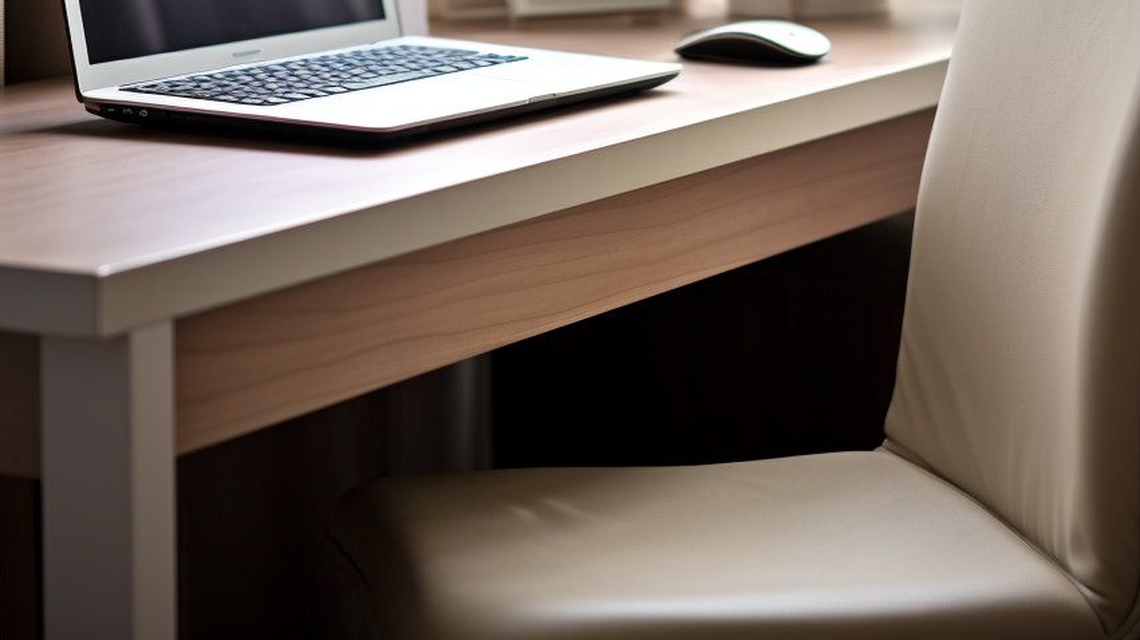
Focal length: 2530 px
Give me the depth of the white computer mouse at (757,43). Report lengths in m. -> Approximately 1.701 m
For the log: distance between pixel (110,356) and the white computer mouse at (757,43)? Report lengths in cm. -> Approximately 65.6 cm
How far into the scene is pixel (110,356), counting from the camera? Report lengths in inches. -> Approximately 45.4 in
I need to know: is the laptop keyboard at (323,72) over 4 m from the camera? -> No
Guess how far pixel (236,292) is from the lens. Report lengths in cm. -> Approximately 119.9 cm
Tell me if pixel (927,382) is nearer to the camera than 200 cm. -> Yes
